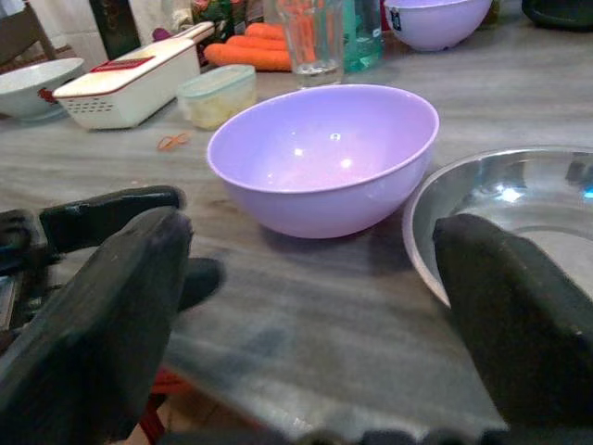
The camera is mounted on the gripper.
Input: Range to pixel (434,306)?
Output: Looks like 18.7 cm.
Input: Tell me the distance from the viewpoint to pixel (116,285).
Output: 6.3 cm or so.
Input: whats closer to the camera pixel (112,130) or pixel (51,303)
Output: Pixel (51,303) is closer to the camera.
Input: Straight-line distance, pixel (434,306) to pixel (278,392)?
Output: Around 8.7 cm, point to point.
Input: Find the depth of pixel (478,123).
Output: 32.9 cm.
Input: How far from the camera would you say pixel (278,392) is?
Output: Roughly 16.7 cm from the viewpoint.
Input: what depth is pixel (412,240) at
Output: Estimated at 17.9 cm.
